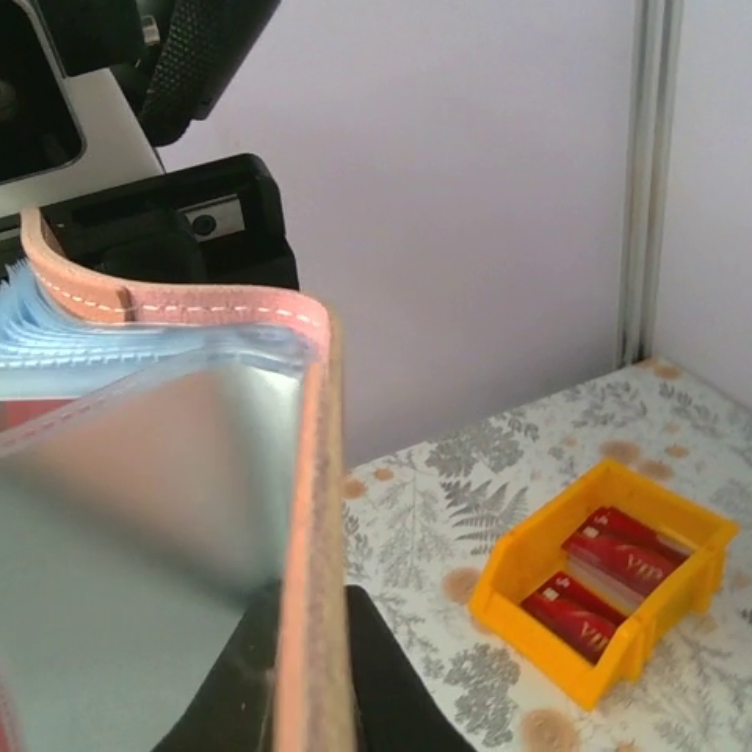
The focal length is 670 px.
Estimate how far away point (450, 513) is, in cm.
68.7
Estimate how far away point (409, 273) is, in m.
0.717
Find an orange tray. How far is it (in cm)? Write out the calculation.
Position in the image: (527, 556)
Edges: (524, 654), (681, 496)
Size in the image = sqrt((681 - 524)^2 + (654 - 496)^2) = 223 px
True size: about 18.2 cm
Distance from the camera = focal length * true size / size in the image = 670 * 18.2 / 223 = 54.7 cm
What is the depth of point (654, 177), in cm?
72.8
